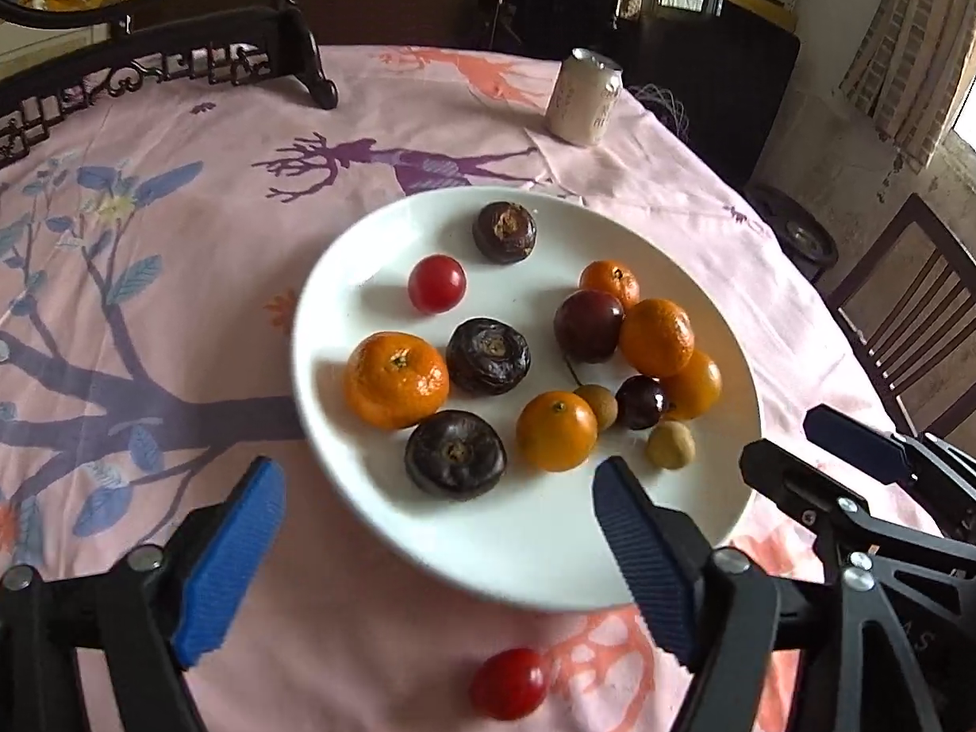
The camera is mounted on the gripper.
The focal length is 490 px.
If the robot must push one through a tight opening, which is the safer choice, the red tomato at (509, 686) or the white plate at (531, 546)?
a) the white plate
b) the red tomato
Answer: b
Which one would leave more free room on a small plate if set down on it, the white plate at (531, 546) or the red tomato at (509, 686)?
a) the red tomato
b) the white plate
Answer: a
